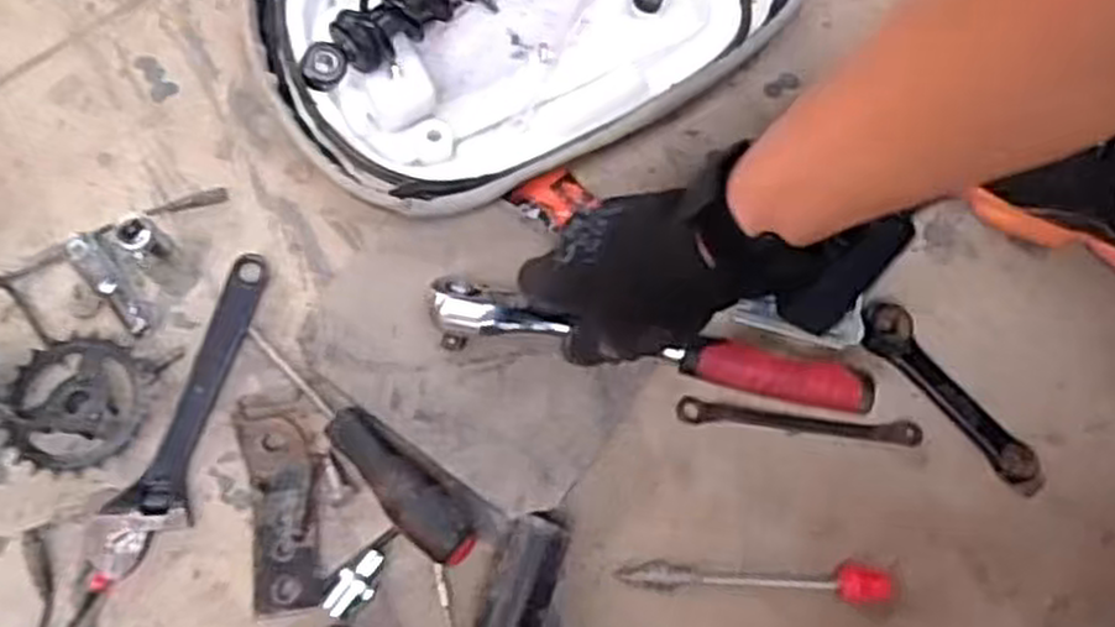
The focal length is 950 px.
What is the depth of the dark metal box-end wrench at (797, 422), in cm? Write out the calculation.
Edge pixels: (674, 408), (923, 434)
True size across the line of sight ≈ 14.7 cm
Size in the image = √((923 − 674)² + (434 − 408)²) = 250 px
Distance from the camera = focal length × true size ÷ size in the image = 950 × 14.7 ÷ 250 = 55.9 cm
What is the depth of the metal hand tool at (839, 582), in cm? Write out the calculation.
Edge pixels: (622, 566), (894, 587)
True size across the line of sight ≈ 15.1 cm
Size in the image = √((894 − 622)² + (587 − 566)²) = 273 px
Distance from the camera = focal length × true size ÷ size in the image = 950 × 15.1 ÷ 273 = 52.5 cm
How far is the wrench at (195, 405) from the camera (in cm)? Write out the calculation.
Edge pixels: (268, 265), (94, 587)
True size across the line of sight ≈ 21.8 cm
Size in the image = √((268 − 94)² + (587 − 265)²) = 366 px
Distance from the camera = focal length × true size ÷ size in the image = 950 × 21.8 ÷ 366 = 56.6 cm
